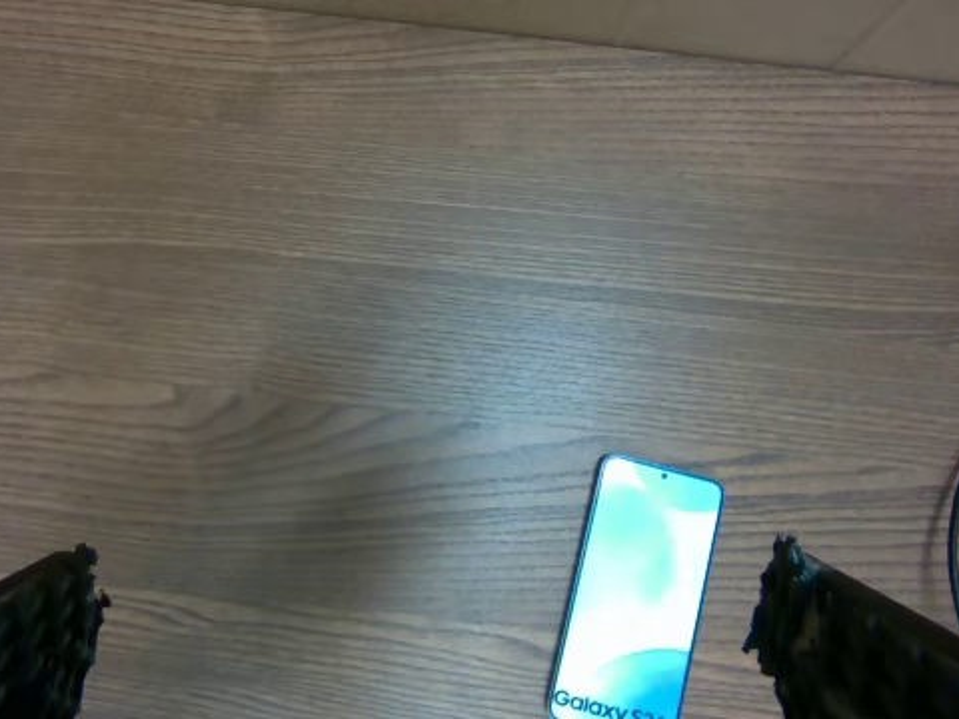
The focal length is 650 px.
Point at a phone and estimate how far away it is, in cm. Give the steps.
Pixel: (630, 630)
Opposite edges: (573, 584), (700, 611)
Apparent span = sqrt((700 - 573)^2 + (611 - 584)^2) = 130 px
Actual span ≈ 7.6 cm
Depth = focal length * actual span / apparent span = 650 * 7.6 / 130 = 38.0 cm
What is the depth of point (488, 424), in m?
0.40
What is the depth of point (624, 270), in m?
0.41
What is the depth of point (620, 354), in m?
0.40
